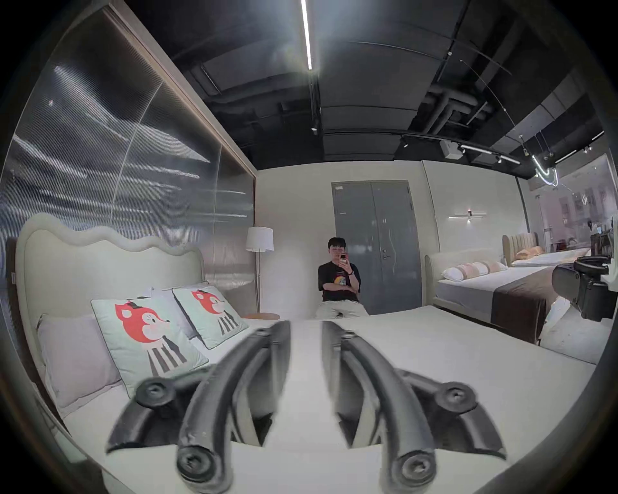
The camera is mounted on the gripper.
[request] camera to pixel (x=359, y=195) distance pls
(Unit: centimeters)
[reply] Pixel (x=359, y=195) sits about 299.4 centimeters away.
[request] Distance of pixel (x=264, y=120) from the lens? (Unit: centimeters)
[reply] I'd say 296.5 centimeters.
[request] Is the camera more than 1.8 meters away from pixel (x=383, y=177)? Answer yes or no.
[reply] yes
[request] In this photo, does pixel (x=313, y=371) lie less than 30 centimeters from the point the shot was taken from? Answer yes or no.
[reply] no
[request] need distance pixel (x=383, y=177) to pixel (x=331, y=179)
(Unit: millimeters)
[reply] Around 964 millimeters.
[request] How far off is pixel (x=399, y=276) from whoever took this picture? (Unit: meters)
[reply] The camera is 2.807 meters from pixel (x=399, y=276).
